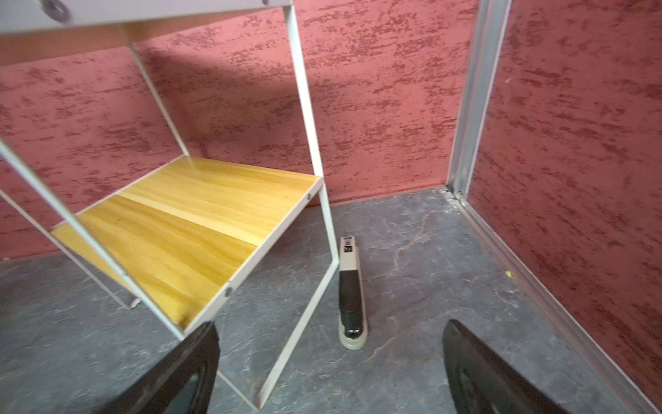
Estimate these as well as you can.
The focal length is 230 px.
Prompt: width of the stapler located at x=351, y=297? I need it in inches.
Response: About 1.2in.

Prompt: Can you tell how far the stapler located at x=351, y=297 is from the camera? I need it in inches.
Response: About 10.9in.

